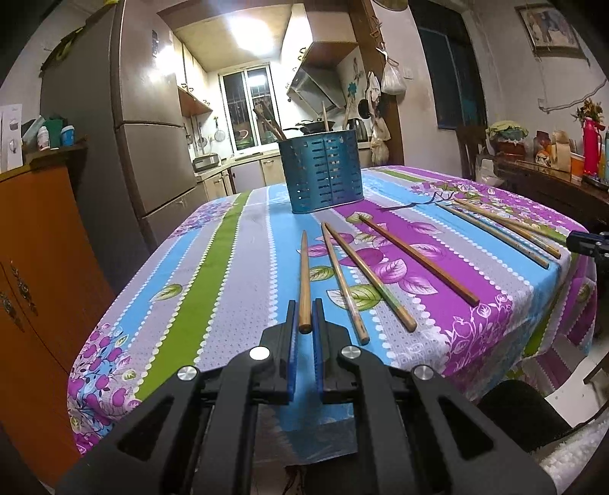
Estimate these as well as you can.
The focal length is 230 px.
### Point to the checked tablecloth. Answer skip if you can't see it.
skip

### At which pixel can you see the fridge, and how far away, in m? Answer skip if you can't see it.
147,126, 0.666 m

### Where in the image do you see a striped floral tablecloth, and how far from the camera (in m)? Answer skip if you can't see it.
235,266, 0.286 m

